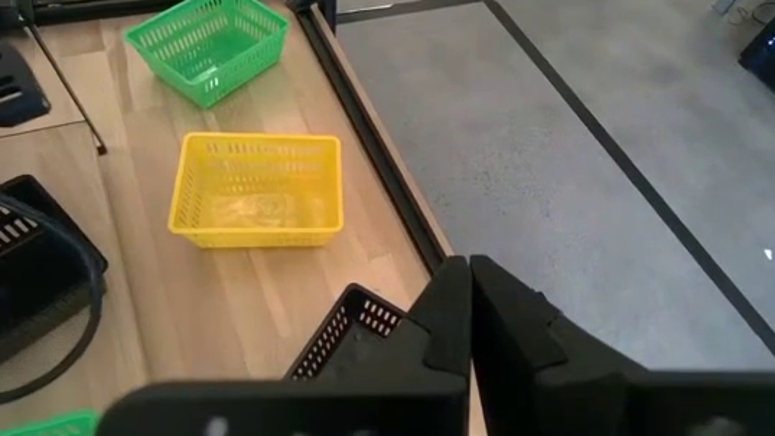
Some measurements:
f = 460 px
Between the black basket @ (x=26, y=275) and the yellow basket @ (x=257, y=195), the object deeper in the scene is the yellow basket.
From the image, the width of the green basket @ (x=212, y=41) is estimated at fifteen centimetres.
